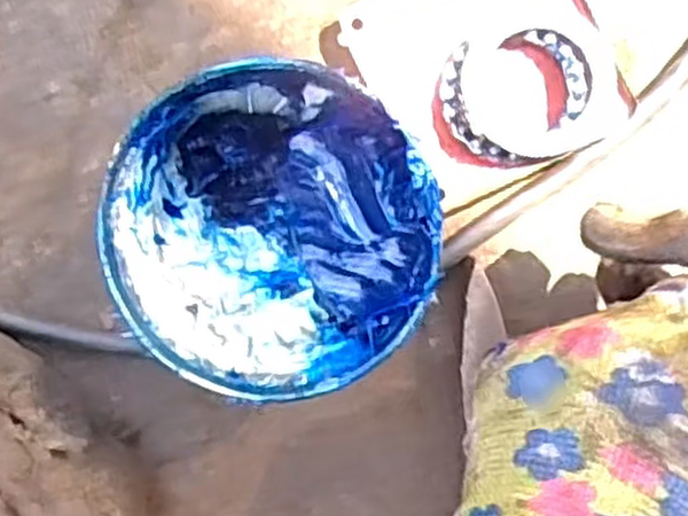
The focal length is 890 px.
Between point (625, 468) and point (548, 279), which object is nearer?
point (625, 468)

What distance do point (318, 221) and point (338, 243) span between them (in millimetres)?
11

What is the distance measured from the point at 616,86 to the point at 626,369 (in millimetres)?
173

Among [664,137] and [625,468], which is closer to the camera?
[625,468]

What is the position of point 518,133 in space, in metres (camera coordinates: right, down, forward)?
(0.076, -0.055, 0.398)

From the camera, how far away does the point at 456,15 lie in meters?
0.398

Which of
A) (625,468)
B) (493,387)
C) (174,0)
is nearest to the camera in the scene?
(625,468)

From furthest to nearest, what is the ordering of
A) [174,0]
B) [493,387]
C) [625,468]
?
[174,0]
[493,387]
[625,468]

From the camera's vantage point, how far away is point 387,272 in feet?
1.076

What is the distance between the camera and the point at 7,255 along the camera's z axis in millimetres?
410

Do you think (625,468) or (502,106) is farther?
(502,106)

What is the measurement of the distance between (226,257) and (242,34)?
0.102m

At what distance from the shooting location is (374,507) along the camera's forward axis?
1.429ft

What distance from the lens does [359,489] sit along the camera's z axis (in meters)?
0.435

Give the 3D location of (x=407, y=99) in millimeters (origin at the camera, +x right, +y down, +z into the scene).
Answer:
(28, -71, 398)

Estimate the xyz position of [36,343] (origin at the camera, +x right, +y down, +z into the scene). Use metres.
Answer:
(-0.146, 0.041, 0.414)

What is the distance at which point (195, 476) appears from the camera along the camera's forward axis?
43.5 cm

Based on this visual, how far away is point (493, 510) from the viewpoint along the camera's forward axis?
279 millimetres

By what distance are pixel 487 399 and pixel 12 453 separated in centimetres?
19.3

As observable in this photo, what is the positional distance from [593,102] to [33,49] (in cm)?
25.2

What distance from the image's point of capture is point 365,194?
0.328 meters

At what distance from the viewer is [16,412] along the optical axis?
0.351 m

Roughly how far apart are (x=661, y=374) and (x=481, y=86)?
178mm
